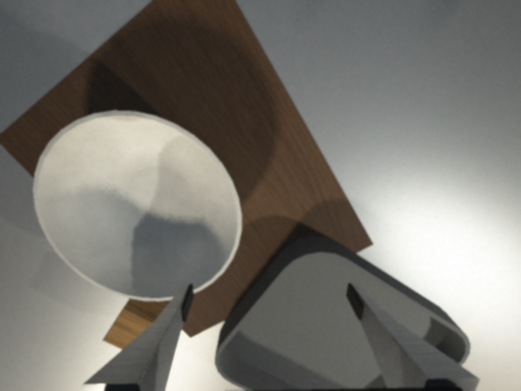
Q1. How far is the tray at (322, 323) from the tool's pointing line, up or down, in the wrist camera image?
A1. Down: 133mm

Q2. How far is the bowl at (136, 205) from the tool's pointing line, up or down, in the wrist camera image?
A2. Up: 7mm

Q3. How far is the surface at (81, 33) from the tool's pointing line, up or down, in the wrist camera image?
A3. Up: 145mm

